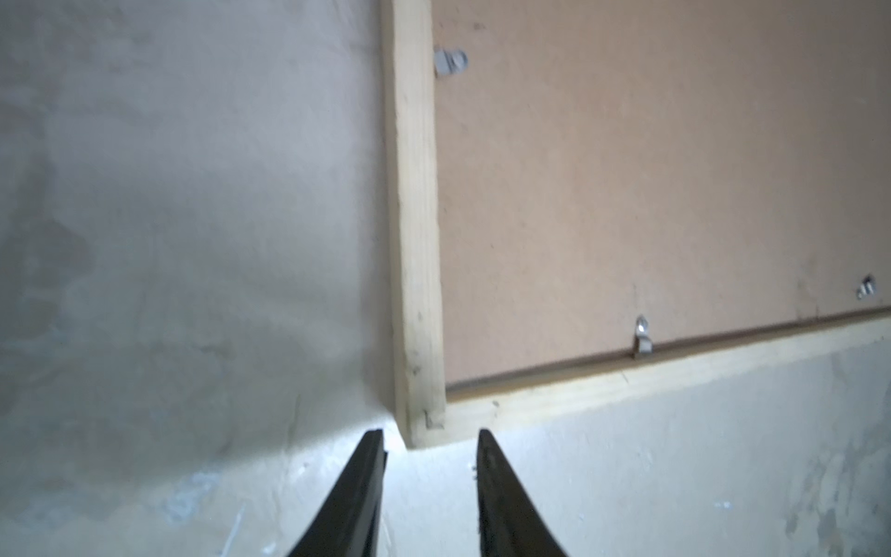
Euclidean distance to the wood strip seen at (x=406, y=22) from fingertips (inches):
5.2
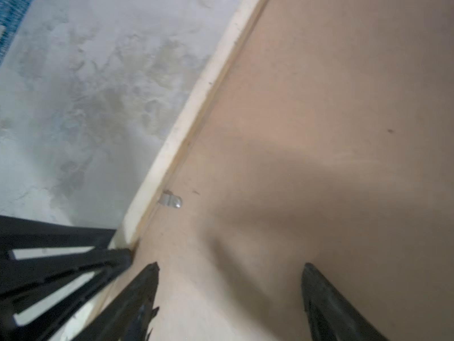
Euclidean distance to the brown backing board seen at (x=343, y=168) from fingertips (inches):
3.4
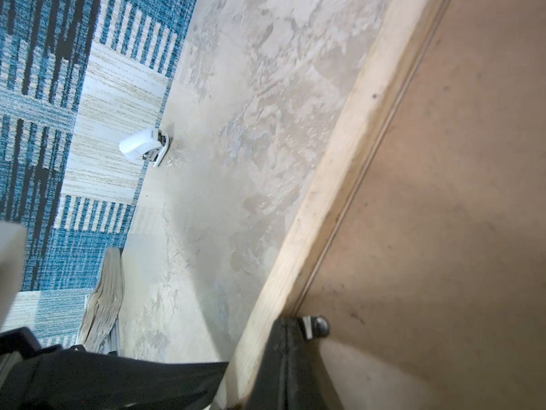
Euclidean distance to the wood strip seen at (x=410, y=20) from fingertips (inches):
4.9
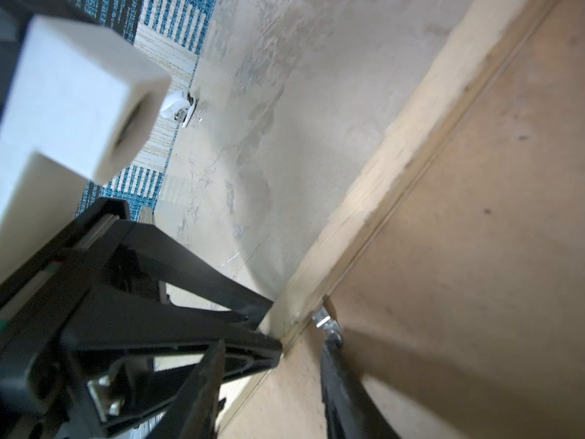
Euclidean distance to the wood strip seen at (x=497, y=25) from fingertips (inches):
4.9
